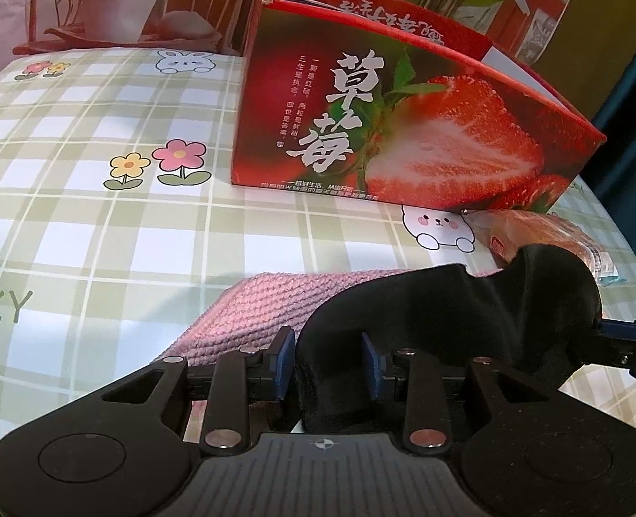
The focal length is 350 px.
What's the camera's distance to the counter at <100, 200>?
18.7 centimeters.
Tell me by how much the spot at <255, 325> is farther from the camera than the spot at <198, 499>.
9.1 centimeters behind.
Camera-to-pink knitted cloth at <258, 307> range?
Depth: 14.2 centimeters.
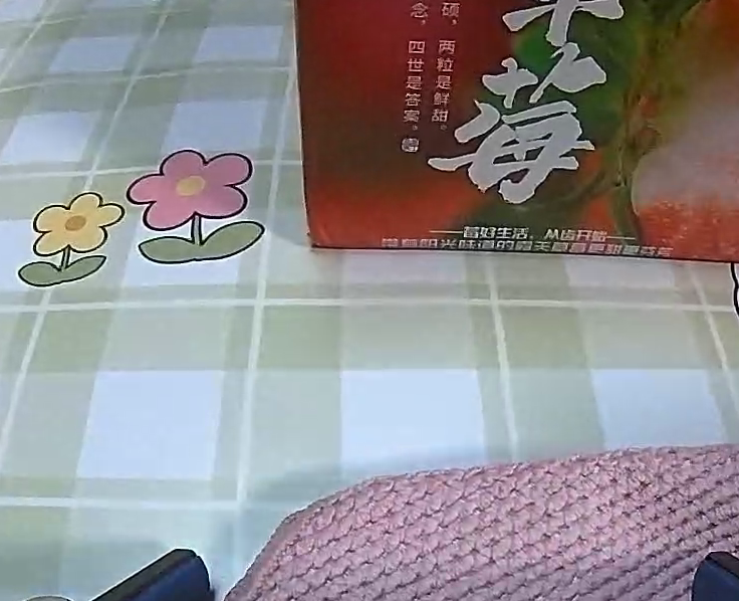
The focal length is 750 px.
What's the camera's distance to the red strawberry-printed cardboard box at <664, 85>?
17.0 centimeters.
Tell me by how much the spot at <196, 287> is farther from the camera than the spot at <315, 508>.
6.5 centimeters behind.
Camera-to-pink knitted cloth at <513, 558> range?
Depth: 13.3 centimeters.
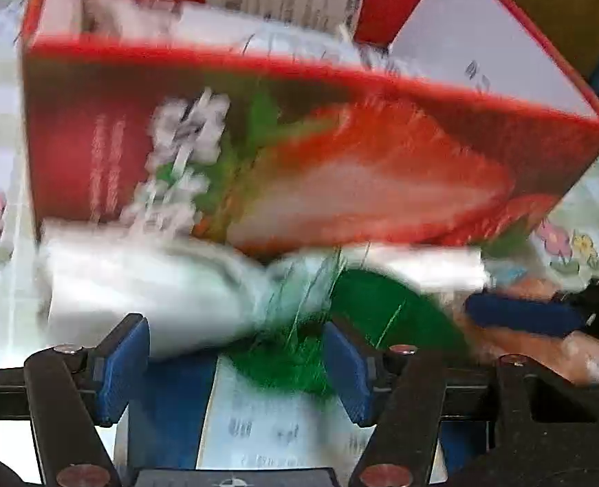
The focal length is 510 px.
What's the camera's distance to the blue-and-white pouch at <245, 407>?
21.6 centimeters.
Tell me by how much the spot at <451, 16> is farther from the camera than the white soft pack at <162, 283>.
19.2 centimeters behind.
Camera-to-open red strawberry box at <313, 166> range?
Depth: 20.9 centimeters.
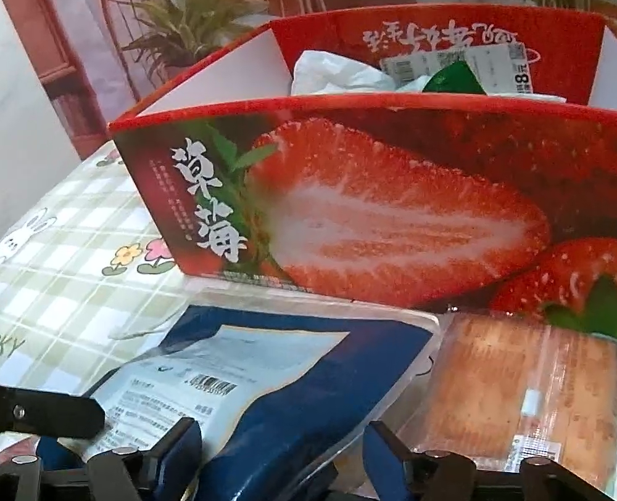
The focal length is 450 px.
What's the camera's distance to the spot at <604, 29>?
27.8 centimeters.
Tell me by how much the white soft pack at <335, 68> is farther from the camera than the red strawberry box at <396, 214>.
16.8 centimeters behind.
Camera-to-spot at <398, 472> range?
Depth: 9.0 centimeters.
